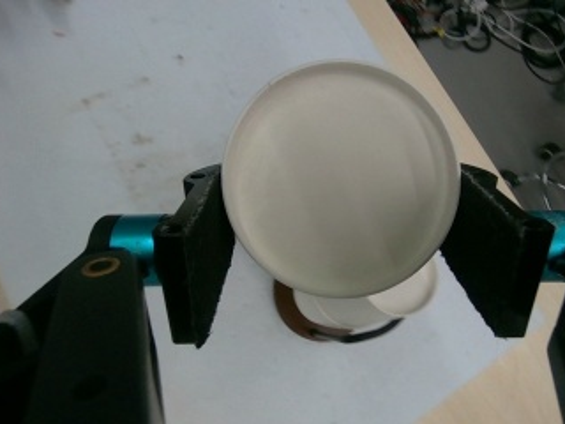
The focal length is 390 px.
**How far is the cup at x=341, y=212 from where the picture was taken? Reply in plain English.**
The cup at x=341, y=212 appears at a camera distance of 9.8 centimetres.

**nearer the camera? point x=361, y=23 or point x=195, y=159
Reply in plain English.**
Between point x=195, y=159 and point x=361, y=23, the nearer to the camera turns out to be point x=195, y=159.

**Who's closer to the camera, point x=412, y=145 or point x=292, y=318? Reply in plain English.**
Weighing point x=412, y=145 against point x=292, y=318 for camera distance, the nearer is point x=412, y=145.

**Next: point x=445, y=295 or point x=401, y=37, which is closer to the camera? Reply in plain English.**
Between point x=445, y=295 and point x=401, y=37, the lens is nearest to point x=445, y=295.

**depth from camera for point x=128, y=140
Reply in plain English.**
Relative to the camera, point x=128, y=140 sits at a depth of 43.4 centimetres.

